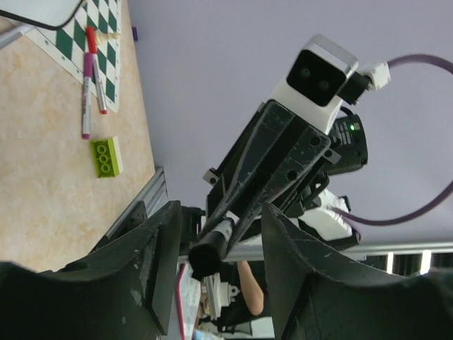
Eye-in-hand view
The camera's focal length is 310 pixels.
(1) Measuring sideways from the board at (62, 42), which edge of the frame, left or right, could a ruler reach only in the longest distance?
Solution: Right.
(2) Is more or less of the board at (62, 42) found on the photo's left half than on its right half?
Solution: More.
